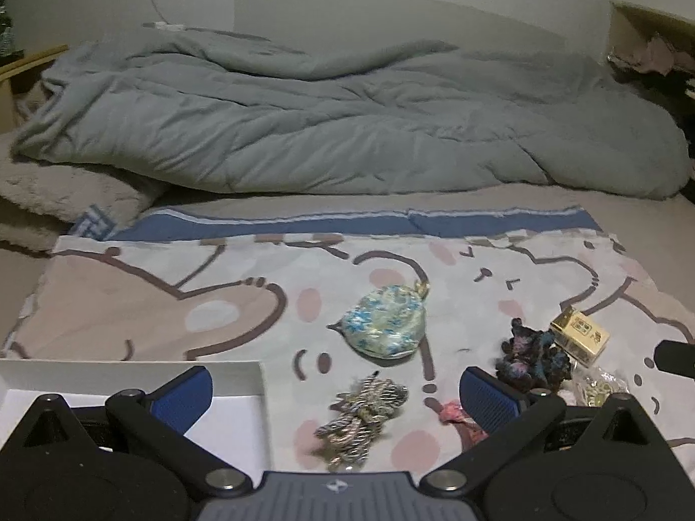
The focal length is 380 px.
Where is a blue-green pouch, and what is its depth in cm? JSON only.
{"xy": [385, 329], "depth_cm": 37.1}
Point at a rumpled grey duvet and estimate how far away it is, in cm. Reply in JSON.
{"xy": [347, 117], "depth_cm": 69.0}
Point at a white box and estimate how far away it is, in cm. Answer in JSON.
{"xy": [236, 371], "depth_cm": 31.4}
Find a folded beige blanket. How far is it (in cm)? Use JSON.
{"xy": [35, 202], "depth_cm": 44.5}
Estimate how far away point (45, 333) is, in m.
0.339
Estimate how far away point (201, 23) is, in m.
0.842
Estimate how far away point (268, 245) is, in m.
0.483
